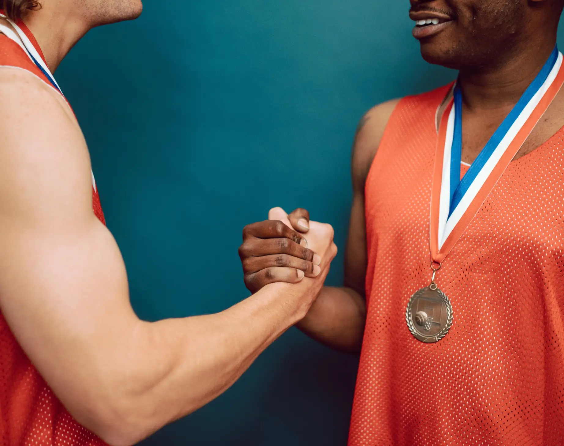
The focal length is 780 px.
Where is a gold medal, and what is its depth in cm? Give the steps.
Position in the image: (429, 312)
Endpoints: (427, 342), (433, 263)
Span in pixels = sqrt((433 - 427)^2 + (342 - 263)^2) = 79 px
Real span ≈ 8.7 cm
Depth = focal length * real span / span in pixels = 780 * 8.7 / 79 = 85.9 cm
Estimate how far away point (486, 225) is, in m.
0.834
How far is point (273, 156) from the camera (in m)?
1.130
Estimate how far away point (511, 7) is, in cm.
84.9
